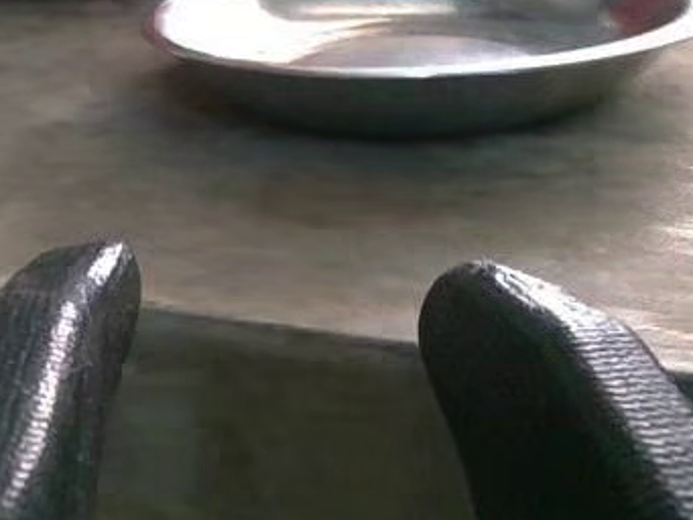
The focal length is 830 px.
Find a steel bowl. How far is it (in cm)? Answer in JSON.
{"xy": [374, 43], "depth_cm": 33.8}
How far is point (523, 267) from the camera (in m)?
0.181
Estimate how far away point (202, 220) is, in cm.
21.5
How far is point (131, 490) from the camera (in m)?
0.207
